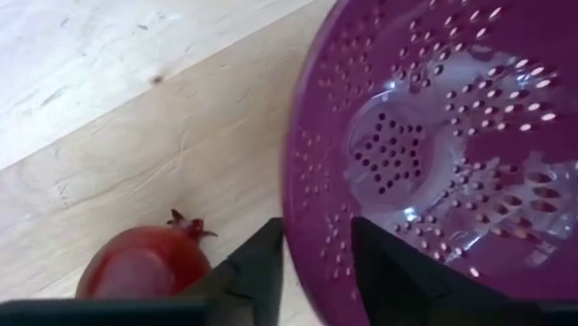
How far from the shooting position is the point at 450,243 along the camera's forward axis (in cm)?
13.5

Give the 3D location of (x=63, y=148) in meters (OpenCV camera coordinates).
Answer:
(-0.088, -0.005, 0.125)

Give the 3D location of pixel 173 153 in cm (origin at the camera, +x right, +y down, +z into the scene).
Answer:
(-4.9, -0.4, 13.8)

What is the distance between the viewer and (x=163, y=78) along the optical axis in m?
0.133

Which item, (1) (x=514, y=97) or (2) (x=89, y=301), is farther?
(1) (x=514, y=97)

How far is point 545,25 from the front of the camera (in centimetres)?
11.7

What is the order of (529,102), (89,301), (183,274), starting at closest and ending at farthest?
(89,301)
(183,274)
(529,102)

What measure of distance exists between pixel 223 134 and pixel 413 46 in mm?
84

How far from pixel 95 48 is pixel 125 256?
8.0cm

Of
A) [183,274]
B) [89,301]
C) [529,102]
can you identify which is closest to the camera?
[89,301]

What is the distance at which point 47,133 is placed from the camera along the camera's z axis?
0.122 meters

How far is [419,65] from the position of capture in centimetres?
12.9

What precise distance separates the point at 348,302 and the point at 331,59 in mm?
82

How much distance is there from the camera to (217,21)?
137mm

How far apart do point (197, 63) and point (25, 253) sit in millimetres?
102

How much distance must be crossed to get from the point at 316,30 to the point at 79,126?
10.9 cm

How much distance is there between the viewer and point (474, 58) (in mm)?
128

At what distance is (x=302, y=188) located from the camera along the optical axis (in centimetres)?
11.1

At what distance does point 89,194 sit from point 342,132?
0.104 m

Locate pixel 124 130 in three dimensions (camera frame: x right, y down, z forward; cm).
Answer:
(-6.7, -1.3, 13.1)

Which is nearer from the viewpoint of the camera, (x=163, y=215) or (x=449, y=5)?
(x=449, y=5)

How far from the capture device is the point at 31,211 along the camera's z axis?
124 millimetres
